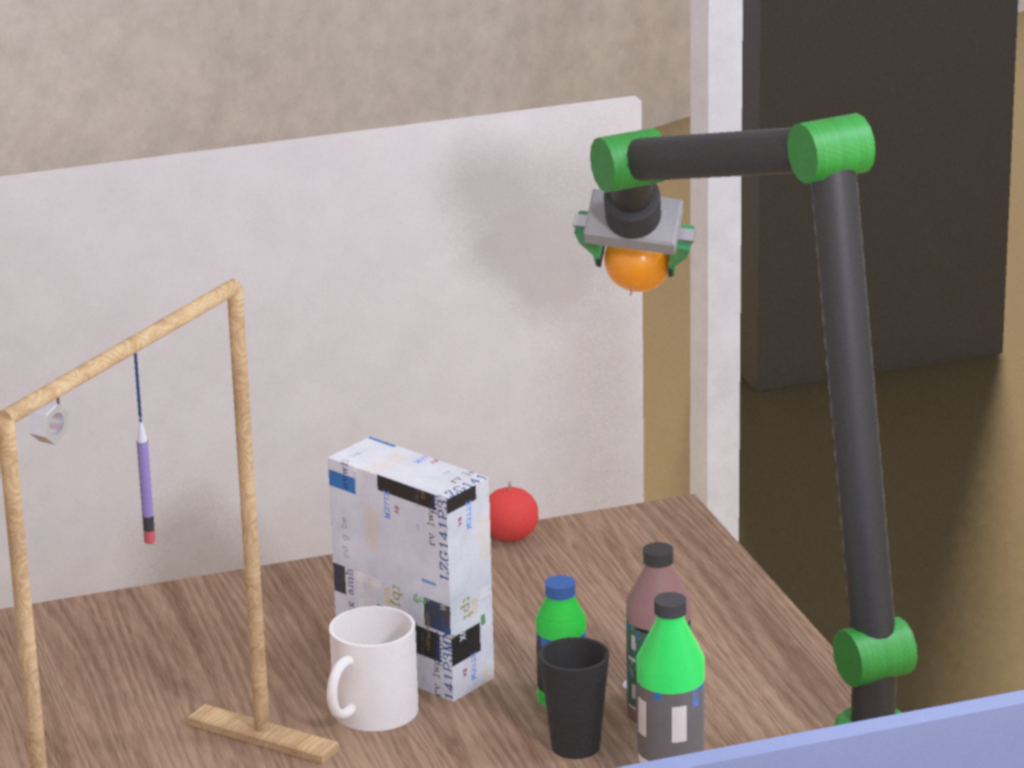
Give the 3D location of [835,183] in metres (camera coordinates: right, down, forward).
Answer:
(0.295, -0.183, 2.844)

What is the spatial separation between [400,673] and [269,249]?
2.069 ft

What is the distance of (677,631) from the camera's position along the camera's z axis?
2.871 metres

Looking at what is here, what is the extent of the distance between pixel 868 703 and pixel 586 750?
0.275m

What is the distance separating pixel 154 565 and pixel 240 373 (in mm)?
743

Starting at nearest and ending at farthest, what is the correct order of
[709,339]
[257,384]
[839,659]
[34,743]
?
1. [34,743]
2. [839,659]
3. [257,384]
4. [709,339]

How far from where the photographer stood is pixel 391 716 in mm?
3066

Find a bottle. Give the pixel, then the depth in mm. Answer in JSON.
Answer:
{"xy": [670, 685], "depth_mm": 2874}

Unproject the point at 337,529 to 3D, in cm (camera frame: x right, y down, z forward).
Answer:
(-17.6, 14.7, 314.8)

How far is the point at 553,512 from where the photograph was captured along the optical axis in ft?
12.229

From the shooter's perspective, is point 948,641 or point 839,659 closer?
point 839,659

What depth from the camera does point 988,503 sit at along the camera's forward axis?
5175 mm

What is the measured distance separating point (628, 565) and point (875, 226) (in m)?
2.285

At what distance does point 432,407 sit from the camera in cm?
362.2

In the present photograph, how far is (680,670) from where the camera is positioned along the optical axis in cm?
287.0

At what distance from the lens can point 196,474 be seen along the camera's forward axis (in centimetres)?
355.9

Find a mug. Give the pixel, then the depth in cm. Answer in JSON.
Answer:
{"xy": [373, 668], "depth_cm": 304.0}

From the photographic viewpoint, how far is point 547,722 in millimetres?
3076

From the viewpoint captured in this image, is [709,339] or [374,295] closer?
[374,295]
